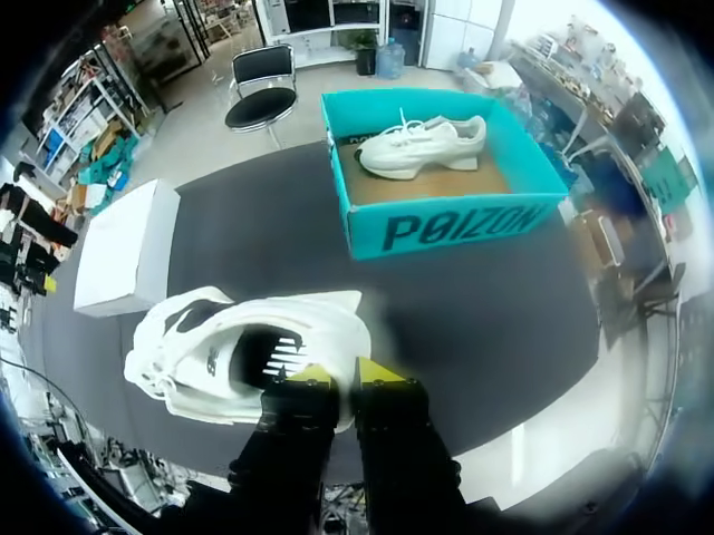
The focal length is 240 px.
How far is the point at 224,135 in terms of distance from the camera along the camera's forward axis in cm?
164.5

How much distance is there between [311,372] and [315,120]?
76.79 inches

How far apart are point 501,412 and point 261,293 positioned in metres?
0.495

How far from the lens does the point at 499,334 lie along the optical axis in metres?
0.353

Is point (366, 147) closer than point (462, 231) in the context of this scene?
No

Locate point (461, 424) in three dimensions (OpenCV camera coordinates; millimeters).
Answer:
(193, 265, 309)

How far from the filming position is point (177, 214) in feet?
1.520

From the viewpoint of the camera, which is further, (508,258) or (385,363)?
(508,258)

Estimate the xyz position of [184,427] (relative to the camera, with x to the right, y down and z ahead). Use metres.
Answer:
(-0.339, 0.323, 0.312)

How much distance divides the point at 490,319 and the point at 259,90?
1.428 m

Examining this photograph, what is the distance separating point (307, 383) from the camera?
0.086m

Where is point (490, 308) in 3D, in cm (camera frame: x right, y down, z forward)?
(25.5, 6.8, 36.9)

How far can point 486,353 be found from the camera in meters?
0.345

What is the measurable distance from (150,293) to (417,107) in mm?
668

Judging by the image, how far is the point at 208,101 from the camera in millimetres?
1922

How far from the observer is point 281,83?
1876 mm

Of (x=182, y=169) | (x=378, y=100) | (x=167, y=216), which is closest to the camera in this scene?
(x=378, y=100)

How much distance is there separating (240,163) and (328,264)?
1.180ft

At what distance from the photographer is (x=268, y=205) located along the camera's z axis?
1.478ft

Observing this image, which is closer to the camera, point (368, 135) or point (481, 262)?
point (481, 262)

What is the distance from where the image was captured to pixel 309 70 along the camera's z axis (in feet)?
6.299

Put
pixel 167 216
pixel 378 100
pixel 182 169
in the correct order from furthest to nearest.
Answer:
pixel 182 169
pixel 167 216
pixel 378 100

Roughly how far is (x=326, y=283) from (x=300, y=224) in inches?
4.98
